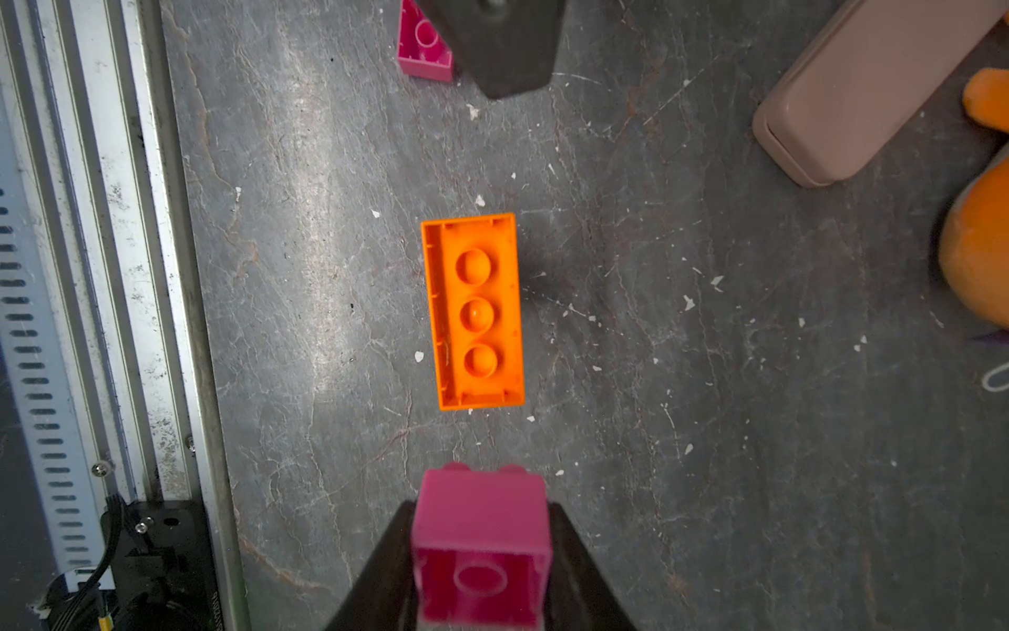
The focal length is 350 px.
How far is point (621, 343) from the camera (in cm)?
26.3
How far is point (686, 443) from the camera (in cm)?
28.1
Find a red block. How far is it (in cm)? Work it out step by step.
Location: (481, 546)
Endpoints: (411, 542), (551, 547)
Span in the image = √((551 − 411)² + (547 − 542)²) = 140 px
Real span ≈ 3.0 cm
Depth = focal length × real span ÷ span in the image = 350 × 3.0 ÷ 140 = 7.5 cm
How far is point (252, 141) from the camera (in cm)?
22.8
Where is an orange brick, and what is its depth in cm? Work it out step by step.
Location: (471, 253)
Endpoints: (430, 315), (519, 308)
Span in the image = √((519 − 430)² + (315 − 308)²) = 89 px
Real span ≈ 3.2 cm
Depth = focal length × real span ÷ span in the image = 350 × 3.2 ÷ 89 = 12.6 cm
